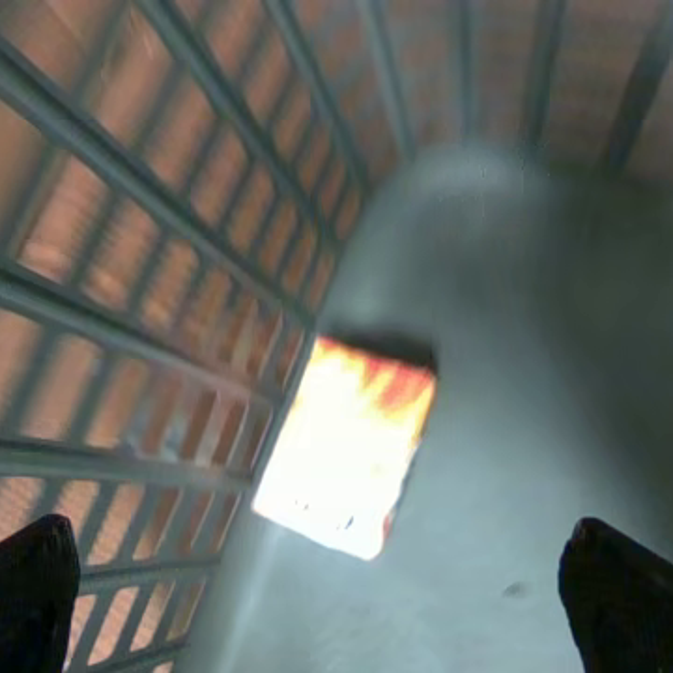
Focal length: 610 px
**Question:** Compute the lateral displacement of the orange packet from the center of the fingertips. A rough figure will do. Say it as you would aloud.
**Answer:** Twelve millimetres to the right.

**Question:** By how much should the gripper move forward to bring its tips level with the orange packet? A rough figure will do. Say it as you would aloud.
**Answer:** One hundred twenty-four millimetres.

